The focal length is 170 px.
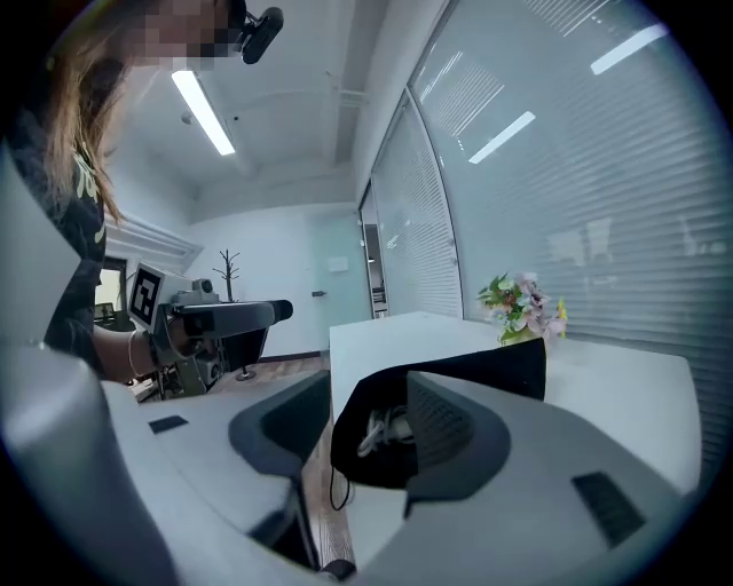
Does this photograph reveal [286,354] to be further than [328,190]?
No

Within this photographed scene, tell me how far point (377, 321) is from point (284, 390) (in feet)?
3.223

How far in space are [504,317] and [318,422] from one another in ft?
1.288

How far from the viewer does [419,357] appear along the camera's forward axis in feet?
1.468

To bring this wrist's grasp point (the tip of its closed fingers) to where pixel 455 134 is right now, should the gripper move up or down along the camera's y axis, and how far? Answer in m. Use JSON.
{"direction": "up", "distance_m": 0.767}

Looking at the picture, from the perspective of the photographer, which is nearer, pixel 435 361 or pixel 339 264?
pixel 435 361

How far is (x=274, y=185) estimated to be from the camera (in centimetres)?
250.9

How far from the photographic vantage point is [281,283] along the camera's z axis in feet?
7.995

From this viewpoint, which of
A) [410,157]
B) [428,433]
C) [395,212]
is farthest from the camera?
[395,212]

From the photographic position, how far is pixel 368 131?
1.666 meters

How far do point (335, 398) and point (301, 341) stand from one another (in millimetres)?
2429

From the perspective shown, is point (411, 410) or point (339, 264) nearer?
point (411, 410)

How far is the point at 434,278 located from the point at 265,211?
9.207ft

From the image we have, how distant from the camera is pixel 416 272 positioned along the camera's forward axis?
3.892 feet

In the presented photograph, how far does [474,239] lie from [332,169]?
305.2cm

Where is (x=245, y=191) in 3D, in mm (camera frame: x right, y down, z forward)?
(-2115, -1638, 2394)

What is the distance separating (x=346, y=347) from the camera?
607 mm

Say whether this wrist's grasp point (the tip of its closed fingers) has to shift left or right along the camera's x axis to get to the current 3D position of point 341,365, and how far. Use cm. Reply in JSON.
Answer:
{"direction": "left", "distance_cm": 6.7}

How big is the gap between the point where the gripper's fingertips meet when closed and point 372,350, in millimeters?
464

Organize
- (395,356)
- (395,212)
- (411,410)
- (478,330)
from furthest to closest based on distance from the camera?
(395,212)
(478,330)
(395,356)
(411,410)

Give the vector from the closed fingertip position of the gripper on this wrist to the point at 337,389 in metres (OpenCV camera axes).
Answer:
(-0.058, 0.166, 0.224)

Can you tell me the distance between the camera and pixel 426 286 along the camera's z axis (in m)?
1.070

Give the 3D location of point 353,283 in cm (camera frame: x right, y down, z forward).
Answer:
(-23.0, -4.9, 265.5)

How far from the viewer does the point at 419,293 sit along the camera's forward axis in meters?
1.165

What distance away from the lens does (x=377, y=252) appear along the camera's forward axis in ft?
9.110

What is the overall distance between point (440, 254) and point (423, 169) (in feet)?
1.790

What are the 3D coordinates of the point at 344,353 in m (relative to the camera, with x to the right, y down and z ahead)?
(-0.081, 0.225, 0.556)
